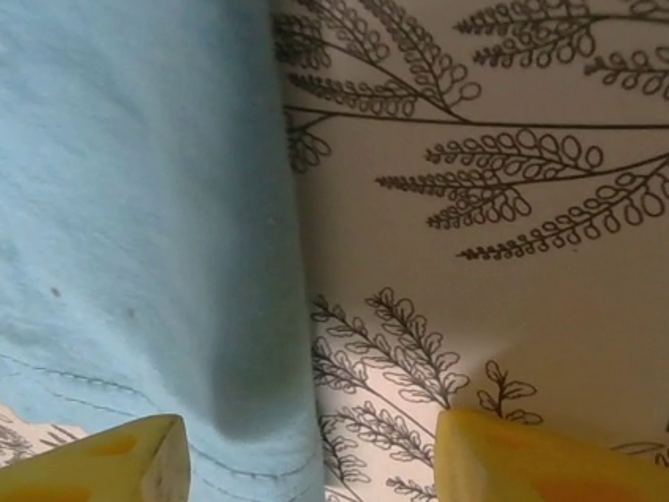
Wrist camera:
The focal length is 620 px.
In this picture, the blue fabric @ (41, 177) is left of the gripper or right? Pretty sure it's left.
in the cam frame, jaws up or down toward the blue fabric That's a move up.
Along the gripper's axis, how far is the blue fabric ahead of the jaws? In centimeters, please. Close to 2.6 centimeters.
